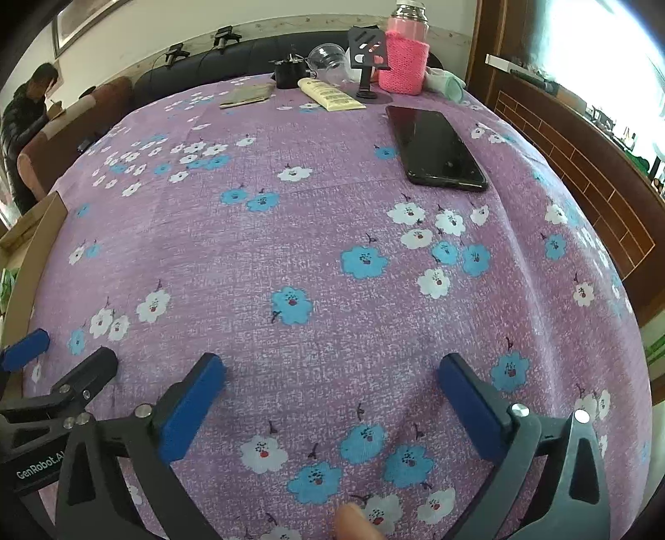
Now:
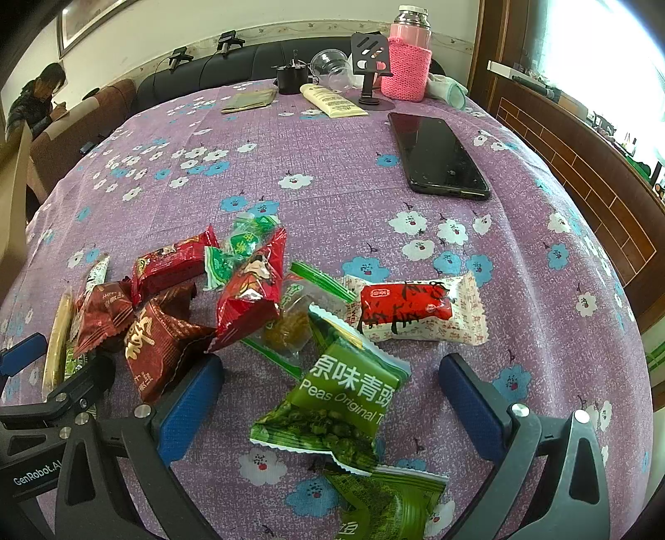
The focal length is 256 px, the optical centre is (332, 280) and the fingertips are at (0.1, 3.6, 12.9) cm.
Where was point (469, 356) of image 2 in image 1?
[467, 343]
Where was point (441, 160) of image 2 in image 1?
[439, 153]
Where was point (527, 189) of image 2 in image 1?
[524, 180]
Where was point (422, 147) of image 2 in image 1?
[420, 140]
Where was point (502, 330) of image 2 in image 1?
[500, 318]
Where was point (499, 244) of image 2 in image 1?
[497, 234]
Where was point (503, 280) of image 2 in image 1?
[500, 269]
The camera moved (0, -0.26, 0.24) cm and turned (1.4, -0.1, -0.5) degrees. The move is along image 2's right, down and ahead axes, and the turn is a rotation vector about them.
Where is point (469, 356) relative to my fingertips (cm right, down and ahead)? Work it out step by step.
Same point in image 1: (467, 343)
Lens distortion: too large to triangulate
Depth by eye ≈ 11.1 cm
Right of the camera ≈ 6.9 cm
Down from the camera ≈ 3.8 cm
From the fingertips = (right, down, depth) − fingertips = (6.9, 3.8, 11.1) − (0.1, 3.6, 12.9) = (6.8, 0.2, -1.8) cm
If I closed now, would that point be between the fingertips? no
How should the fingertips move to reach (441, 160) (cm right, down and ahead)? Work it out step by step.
Same point in image 1: (439, 153)
Lens distortion: too large to triangulate
Depth by eye ≈ 20.0 cm
Right of the camera ≈ 10.0 cm
Down from the camera ≈ -10.9 cm
From the fingertips = (right, down, depth) − fingertips = (10.0, -10.9, 20.0) − (0.1, 3.6, 12.9) = (9.9, -14.5, 7.1) cm
If I closed now, would that point be between the fingertips? no
